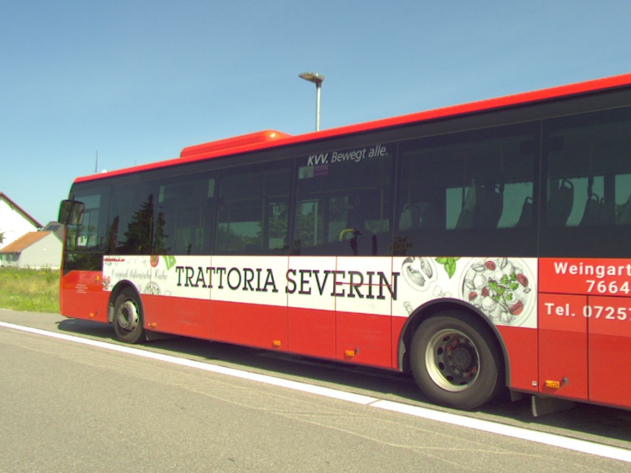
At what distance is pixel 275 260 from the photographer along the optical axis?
22.6ft

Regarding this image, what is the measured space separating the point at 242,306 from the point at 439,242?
2985 millimetres

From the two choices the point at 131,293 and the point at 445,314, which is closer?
the point at 445,314

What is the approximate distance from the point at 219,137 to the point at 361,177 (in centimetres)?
236

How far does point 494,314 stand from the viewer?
5113mm

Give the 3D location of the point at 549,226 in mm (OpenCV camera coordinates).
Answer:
(2035, -86, 4728)

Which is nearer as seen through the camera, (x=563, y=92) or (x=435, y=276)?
(x=563, y=92)

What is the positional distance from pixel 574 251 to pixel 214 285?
15.7 ft

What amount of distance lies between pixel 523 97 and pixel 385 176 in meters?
3.52

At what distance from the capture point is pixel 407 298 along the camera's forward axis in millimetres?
5595

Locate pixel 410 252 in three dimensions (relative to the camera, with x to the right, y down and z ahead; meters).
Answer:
(0.98, 0.16, 5.60)

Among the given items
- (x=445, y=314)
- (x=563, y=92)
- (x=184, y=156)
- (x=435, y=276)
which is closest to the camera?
(x=563, y=92)

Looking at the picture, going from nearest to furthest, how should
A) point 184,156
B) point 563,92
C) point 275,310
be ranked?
point 563,92, point 275,310, point 184,156

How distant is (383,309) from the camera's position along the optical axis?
5.71 m

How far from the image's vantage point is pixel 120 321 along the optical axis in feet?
30.8

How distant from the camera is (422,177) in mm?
8031

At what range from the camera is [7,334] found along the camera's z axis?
10410mm

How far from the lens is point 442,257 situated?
5348 millimetres

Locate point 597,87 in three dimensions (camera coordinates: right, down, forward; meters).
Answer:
(2.38, -1.23, 4.59)

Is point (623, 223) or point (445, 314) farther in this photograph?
point (445, 314)

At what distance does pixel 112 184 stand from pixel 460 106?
669 centimetres

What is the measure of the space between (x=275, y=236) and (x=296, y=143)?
3.80 ft

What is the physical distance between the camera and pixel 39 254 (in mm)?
76953
